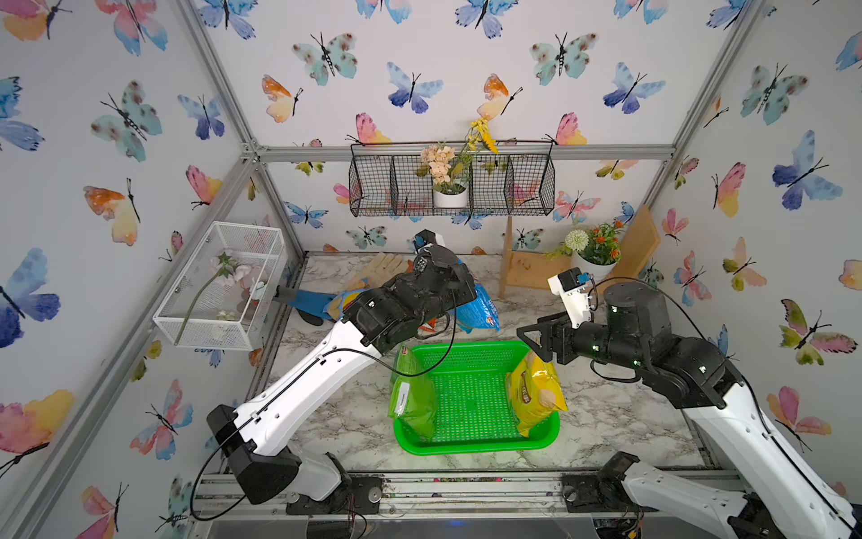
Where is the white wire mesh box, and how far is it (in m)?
(225, 299), 0.727 m
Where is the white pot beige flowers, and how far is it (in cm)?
(447, 192), 93.3 cm
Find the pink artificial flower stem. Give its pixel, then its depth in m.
(227, 272), 0.758 m
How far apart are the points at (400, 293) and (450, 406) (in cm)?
50.3
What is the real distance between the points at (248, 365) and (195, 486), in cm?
66.7
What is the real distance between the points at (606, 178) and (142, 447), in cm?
130.1
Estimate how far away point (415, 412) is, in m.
0.715
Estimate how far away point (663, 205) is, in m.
1.067
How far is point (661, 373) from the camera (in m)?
0.424
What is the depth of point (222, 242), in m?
0.790
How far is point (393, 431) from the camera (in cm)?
76.4
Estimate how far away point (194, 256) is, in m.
0.679
